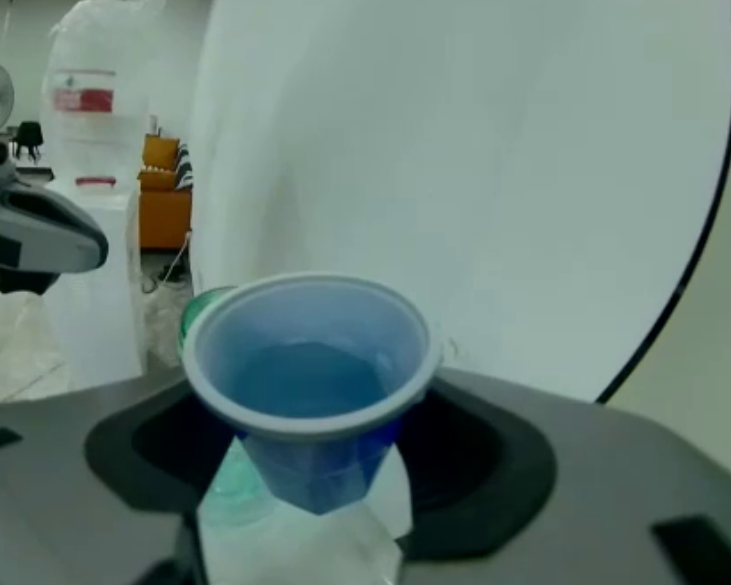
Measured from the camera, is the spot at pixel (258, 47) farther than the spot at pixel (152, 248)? no
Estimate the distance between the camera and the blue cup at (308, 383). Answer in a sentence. The depth is 11.4 cm.
